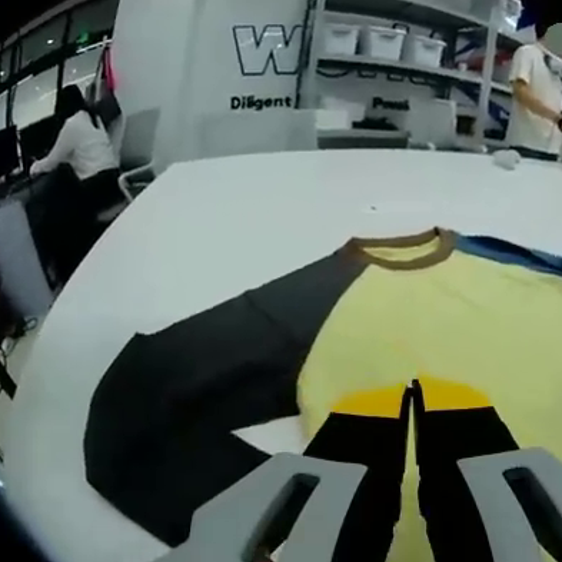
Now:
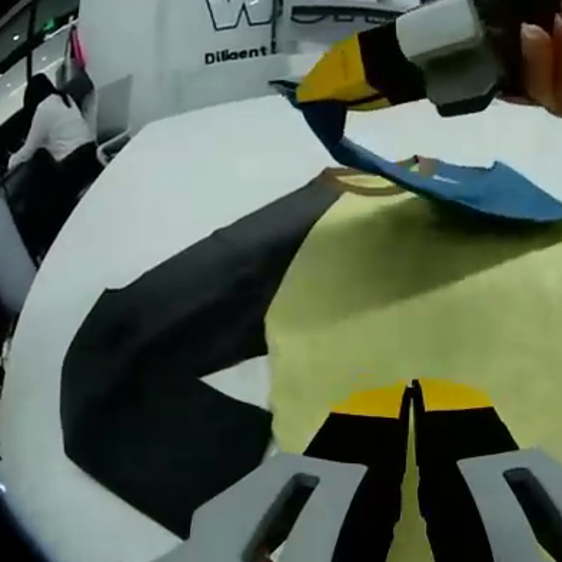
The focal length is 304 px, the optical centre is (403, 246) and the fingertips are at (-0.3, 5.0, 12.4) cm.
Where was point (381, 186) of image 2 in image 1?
[404, 259]
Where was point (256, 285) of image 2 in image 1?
[286, 348]
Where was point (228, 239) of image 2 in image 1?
[257, 301]
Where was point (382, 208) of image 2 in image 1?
[406, 279]
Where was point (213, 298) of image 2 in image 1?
[243, 357]
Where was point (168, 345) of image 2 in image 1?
[199, 397]
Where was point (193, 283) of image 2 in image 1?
[223, 340]
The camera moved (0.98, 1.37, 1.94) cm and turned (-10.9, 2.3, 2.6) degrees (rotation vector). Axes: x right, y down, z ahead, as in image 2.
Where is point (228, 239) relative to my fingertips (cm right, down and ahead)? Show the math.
Same point in image 1: (257, 301)
Lens distortion: too large to triangulate
Depth ≈ 23.0 cm
Right of the camera ≈ -15.0 cm
Down from the camera ≈ -0.6 cm
Offset = (right, down, depth) - fingertips = (-15.0, -0.6, 23.0) - (-0.3, 5.0, 12.4) = (-14.7, -5.6, 10.6) cm
Between the fingers? no
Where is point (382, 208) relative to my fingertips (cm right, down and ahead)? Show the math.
Same point in image 1: (406, 279)
Lens distortion: too large to triangulate
Depth ≈ 28.3 cm
Right of the camera = (x - centre x) × depth / focal length = (382 - 403) × 28.3 / 304 = -2.0 cm
Down from the camera = (y - centre y) × depth / focal length = (208 - 246) × 28.3 / 304 = -3.5 cm
Offset = (right, down, depth) - fingertips = (-2.0, -3.5, 28.3) - (-0.3, 5.0, 12.4) = (-1.7, -8.5, 15.9) cm
Between the fingers? no
